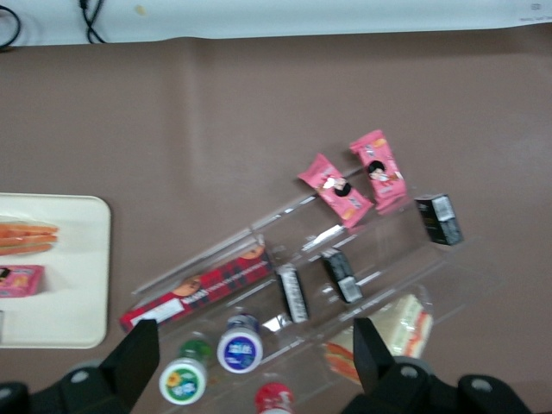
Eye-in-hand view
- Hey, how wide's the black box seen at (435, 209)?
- ~4.8 centimeters.
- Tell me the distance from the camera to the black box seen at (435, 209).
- ~46.9 centimeters.
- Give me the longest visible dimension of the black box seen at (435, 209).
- ~7.7 centimeters.
